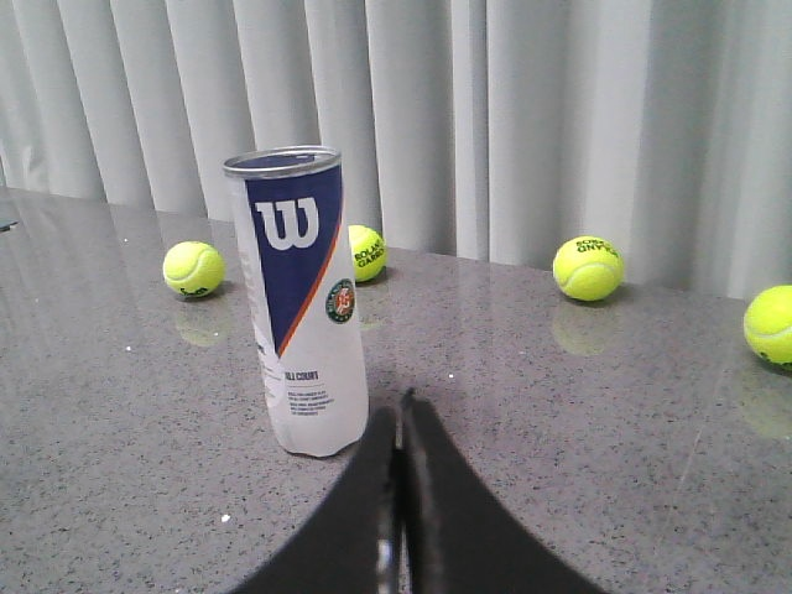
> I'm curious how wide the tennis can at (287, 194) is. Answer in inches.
2.6
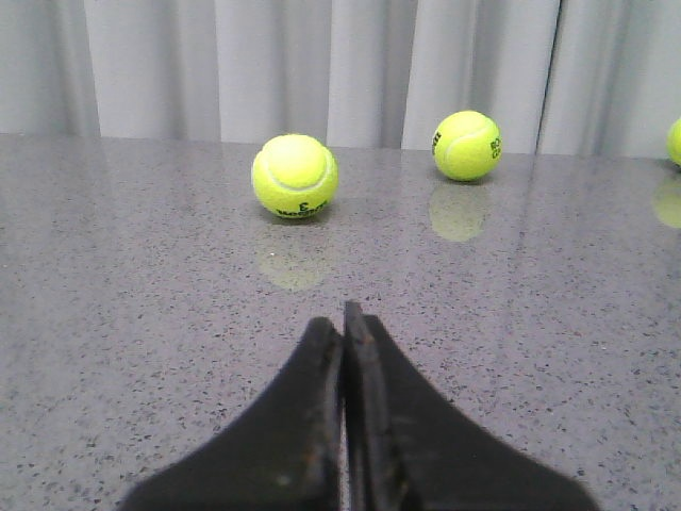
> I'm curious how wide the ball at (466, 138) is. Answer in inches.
2.4
